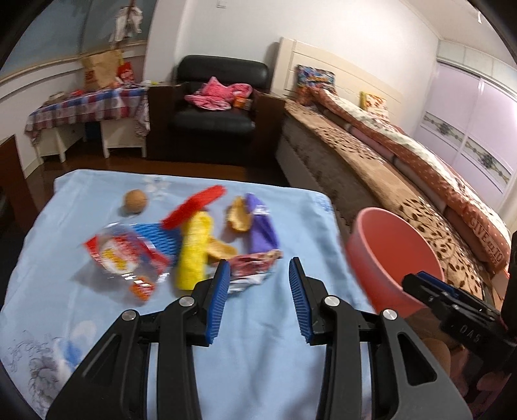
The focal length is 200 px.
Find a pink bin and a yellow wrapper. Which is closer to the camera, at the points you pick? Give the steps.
Pink bin: pixel (385, 248), depth: about 37.9 cm
Yellow wrapper: pixel (198, 228), depth: about 21.3 cm
Compare the depths: 21.3 < 37.9
Answer: yellow wrapper
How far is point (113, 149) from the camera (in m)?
1.27
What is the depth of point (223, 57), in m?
1.33
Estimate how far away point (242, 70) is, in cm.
136.8
